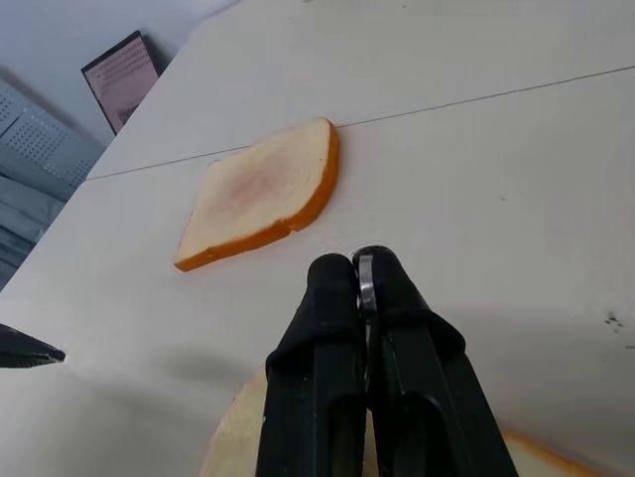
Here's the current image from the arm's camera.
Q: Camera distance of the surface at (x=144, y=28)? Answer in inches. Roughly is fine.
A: Approximately 33 inches.
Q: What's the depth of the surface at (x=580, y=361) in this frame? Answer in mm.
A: It's about 133 millimeters away.
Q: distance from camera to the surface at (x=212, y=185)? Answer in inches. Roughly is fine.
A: Roughly 13 inches from the viewpoint.
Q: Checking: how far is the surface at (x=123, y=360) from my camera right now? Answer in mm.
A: The camera is 280 millimeters from the surface at (x=123, y=360).
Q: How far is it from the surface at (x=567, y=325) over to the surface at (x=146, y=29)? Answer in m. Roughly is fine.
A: Close to 0.97 meters.
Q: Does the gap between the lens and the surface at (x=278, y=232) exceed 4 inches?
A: yes
